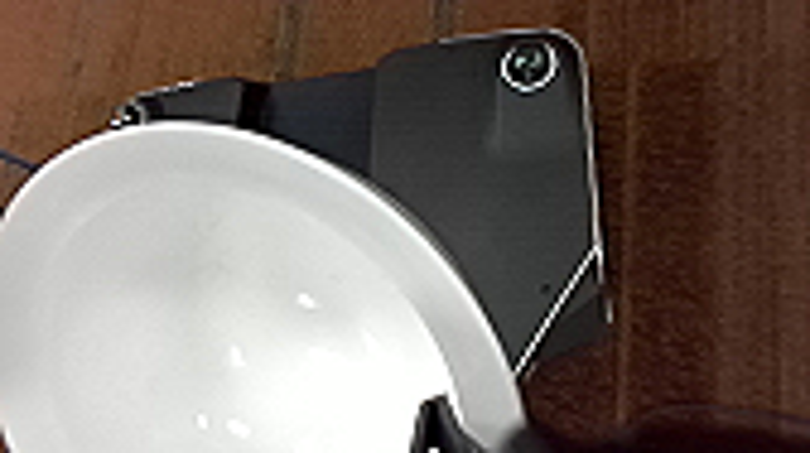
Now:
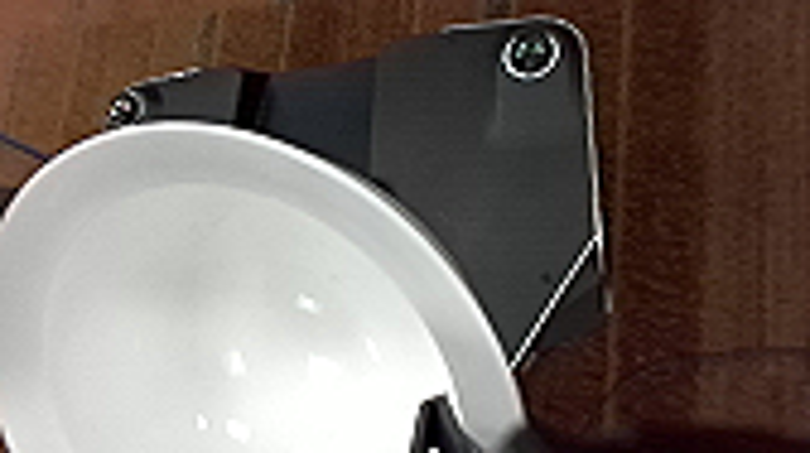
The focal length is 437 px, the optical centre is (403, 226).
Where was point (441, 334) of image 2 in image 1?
moved
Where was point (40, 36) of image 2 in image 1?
[34, 102]
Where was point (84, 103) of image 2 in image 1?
hidden
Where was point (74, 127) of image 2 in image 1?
hidden
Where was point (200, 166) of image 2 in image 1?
moved
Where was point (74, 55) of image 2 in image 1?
[67, 125]
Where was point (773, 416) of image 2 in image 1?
out of view
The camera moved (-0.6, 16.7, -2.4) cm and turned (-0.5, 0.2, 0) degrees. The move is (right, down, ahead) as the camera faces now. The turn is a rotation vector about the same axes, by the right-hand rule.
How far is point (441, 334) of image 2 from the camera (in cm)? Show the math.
Same point in image 1: it moved, so can't triangulate
Depth ≈ 14.1 cm
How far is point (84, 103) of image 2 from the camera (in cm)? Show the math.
Same point in image 1: hidden, so can't triangulate
Depth ≈ 102.6 cm
